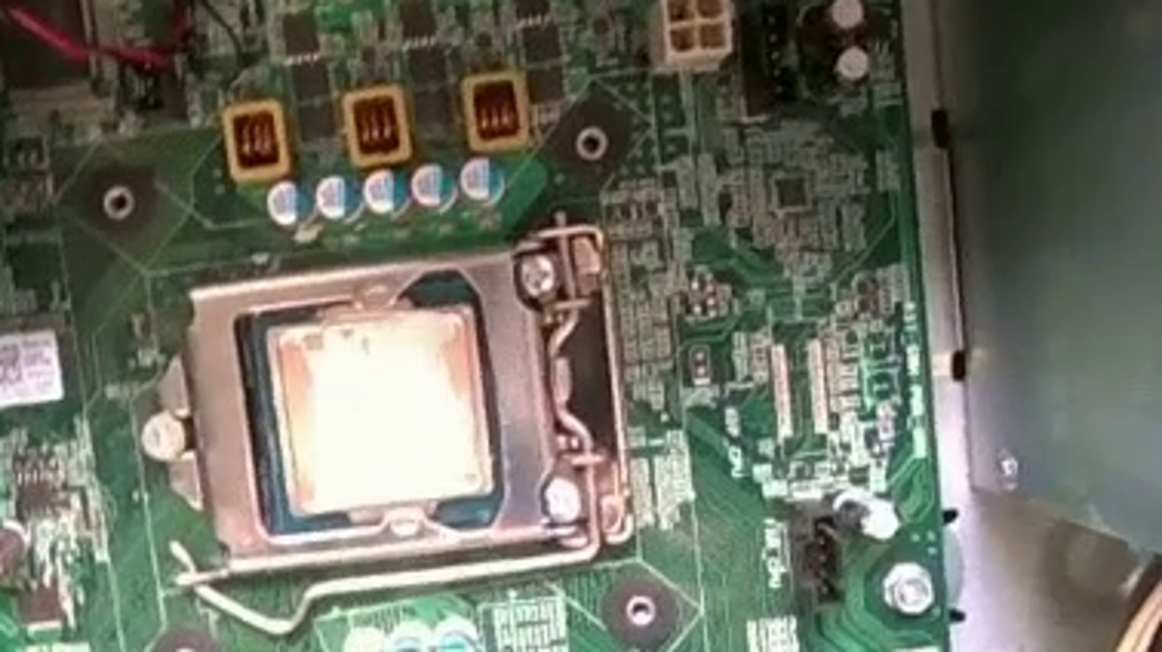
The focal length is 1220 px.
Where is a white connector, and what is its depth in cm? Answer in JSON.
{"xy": [693, 26], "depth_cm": 17.5}
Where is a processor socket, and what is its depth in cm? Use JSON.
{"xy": [398, 410], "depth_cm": 18.9}
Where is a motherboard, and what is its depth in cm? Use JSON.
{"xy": [253, 256], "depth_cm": 19.1}
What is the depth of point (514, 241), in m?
0.19
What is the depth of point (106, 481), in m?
0.20
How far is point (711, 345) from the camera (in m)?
0.19
